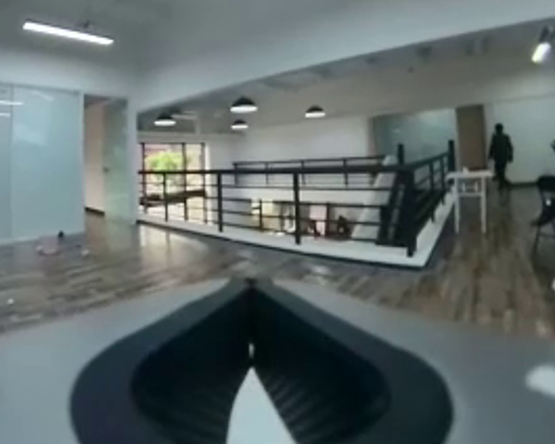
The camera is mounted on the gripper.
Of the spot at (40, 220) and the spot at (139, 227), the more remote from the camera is the spot at (139, 227).
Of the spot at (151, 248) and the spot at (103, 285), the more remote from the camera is the spot at (151, 248).
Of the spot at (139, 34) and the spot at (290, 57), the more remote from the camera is the spot at (139, 34).
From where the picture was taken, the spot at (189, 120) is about 4.91 metres away.
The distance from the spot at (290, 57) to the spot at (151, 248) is 2.78 metres.
